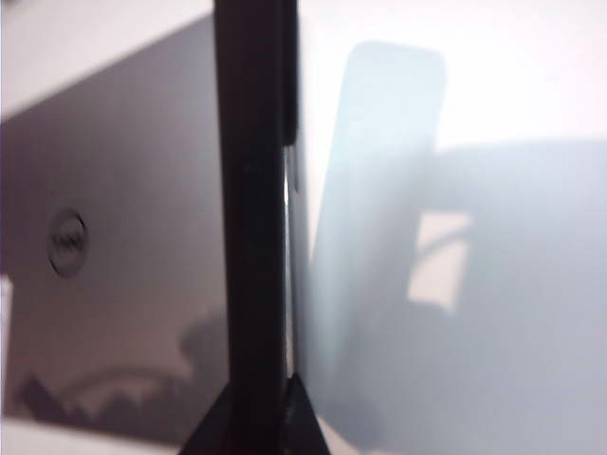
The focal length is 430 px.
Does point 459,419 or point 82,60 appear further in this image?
point 82,60

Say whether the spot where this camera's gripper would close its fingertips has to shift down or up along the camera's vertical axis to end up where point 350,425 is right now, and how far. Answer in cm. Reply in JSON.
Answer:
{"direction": "down", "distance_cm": 4.5}

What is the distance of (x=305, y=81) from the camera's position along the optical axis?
0.212 meters

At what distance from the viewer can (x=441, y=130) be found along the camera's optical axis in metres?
0.172

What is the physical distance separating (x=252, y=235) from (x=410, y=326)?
11.7cm

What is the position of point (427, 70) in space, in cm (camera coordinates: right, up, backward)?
(4.9, 6.4, -17.9)

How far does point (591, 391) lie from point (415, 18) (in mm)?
156

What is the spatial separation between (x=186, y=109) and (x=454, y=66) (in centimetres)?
13.6

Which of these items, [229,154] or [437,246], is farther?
[437,246]

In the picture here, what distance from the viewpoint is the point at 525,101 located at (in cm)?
15.7

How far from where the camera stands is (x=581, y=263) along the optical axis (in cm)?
14.4

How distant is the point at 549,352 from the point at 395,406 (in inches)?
2.34

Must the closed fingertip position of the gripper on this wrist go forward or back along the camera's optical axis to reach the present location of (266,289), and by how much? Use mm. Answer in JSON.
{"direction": "back", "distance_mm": 23}

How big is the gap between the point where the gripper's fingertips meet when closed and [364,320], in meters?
0.090

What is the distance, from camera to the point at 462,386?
0.517ft

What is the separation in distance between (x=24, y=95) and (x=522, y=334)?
428mm

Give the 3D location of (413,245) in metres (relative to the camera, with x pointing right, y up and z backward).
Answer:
(0.042, -0.008, -0.173)

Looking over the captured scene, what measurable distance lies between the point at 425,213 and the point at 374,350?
5.9 centimetres

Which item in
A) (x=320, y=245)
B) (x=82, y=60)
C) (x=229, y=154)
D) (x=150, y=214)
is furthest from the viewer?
(x=82, y=60)

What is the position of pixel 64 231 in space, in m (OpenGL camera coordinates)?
(-0.156, -0.004, -0.278)

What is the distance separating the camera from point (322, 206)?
0.650 feet

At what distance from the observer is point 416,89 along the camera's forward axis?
180mm

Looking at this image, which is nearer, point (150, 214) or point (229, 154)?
point (229, 154)

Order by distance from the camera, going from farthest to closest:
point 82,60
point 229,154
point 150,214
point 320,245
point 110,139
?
point 82,60 → point 110,139 → point 150,214 → point 320,245 → point 229,154

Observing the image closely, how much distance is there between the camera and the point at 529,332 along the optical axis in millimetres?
149

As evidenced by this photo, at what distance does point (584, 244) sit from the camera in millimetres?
144

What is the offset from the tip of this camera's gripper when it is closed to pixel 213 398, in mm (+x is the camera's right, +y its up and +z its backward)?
(-34, -41, -101)
